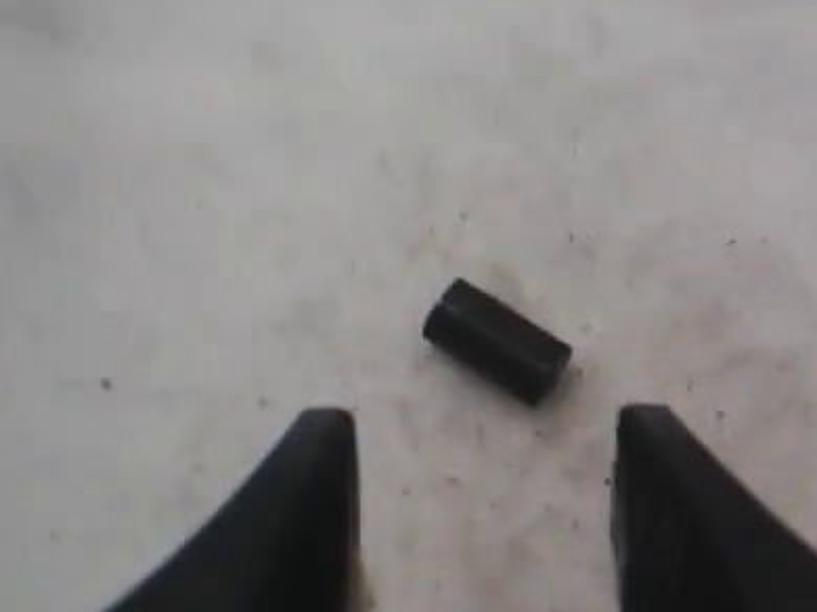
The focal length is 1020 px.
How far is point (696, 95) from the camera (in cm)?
30.5
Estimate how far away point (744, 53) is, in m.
0.311
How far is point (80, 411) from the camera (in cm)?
27.2
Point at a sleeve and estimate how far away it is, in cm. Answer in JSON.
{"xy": [497, 340], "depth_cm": 26.0}
